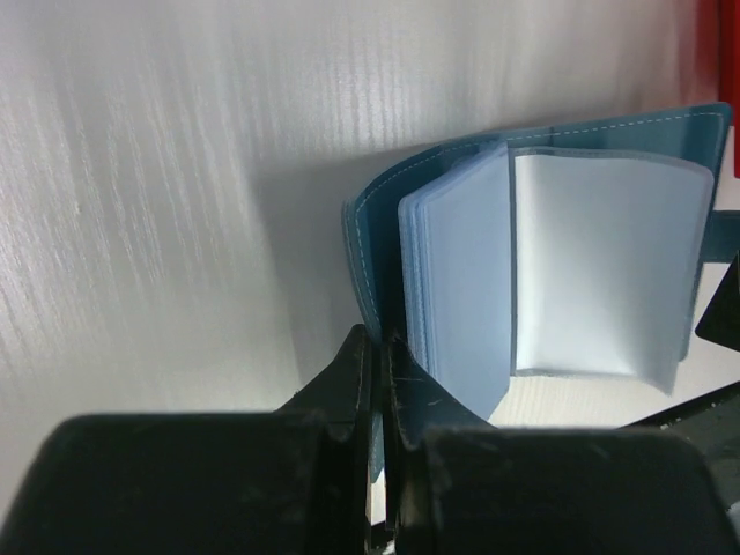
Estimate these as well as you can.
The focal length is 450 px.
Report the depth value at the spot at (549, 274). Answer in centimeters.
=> 16.1 cm.
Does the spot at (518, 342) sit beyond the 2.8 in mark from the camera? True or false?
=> True.
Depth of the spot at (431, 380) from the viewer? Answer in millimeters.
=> 96 mm.
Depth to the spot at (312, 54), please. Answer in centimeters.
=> 12.6 cm.
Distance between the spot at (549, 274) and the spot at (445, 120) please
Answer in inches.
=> 2.6 in.
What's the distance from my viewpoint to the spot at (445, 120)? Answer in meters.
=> 0.149 m.
